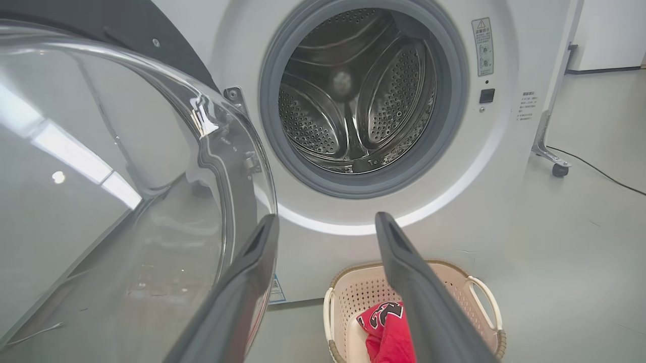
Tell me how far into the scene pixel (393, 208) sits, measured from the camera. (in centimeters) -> 47.3 centimeters
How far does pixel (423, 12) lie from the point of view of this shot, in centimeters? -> 32.5 centimeters
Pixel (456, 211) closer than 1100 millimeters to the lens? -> yes
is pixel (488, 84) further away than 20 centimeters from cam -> yes
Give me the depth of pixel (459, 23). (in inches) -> 12.9 inches
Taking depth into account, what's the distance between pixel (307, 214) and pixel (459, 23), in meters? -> 0.372 meters
